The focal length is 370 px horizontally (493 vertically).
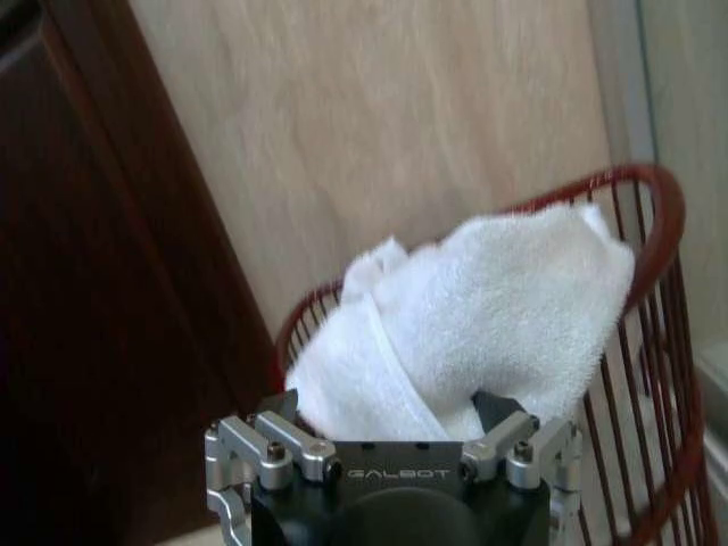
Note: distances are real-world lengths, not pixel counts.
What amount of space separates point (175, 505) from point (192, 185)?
23.62 inches

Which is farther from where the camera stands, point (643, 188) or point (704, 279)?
point (704, 279)

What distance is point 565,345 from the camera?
20.5 centimetres

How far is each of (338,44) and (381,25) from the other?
0.05 meters

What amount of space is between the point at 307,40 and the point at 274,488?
16.34 inches

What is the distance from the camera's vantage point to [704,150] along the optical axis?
414 millimetres

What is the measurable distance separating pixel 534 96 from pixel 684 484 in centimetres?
31.6

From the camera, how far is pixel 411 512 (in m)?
0.11

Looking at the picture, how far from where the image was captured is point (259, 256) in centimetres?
52.1

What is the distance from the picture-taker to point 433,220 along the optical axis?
477 mm

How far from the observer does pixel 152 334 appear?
2.300 feet

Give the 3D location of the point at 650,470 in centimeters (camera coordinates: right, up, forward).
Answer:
(20.0, -10.0, 26.1)

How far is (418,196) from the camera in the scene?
471mm

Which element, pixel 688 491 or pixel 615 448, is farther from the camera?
pixel 688 491

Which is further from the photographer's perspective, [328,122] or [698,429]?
[328,122]

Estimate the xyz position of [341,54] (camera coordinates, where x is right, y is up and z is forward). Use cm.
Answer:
(-3.2, 20.3, 43.7)

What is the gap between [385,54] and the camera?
16.99 inches

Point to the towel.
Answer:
(478, 331)
